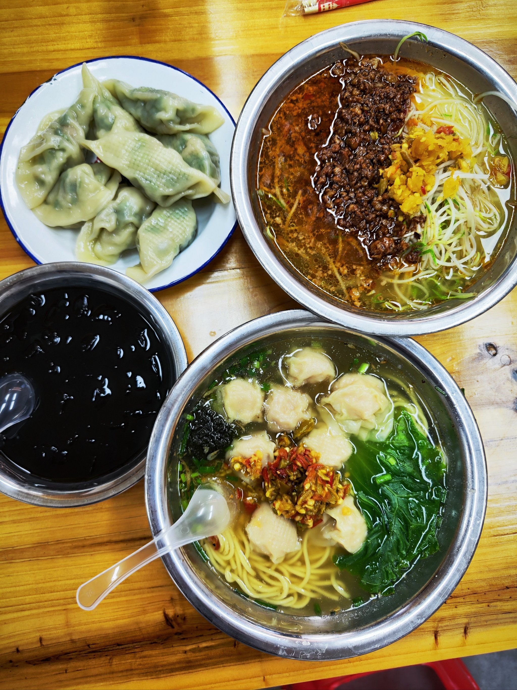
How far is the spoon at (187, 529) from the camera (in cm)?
32.4
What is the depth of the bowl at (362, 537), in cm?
36.5
